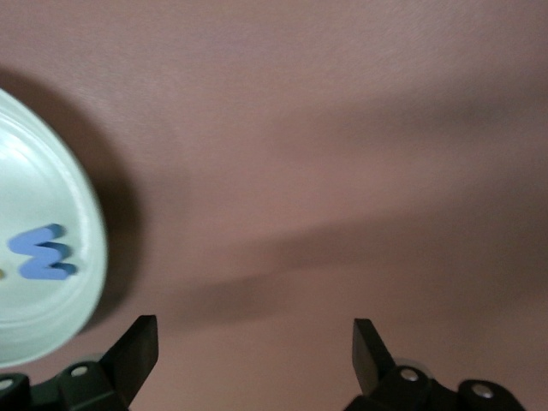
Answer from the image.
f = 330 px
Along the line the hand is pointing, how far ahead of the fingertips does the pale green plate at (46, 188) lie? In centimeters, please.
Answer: approx. 5.3 cm
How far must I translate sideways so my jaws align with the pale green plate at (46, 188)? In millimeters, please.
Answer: 137 mm left
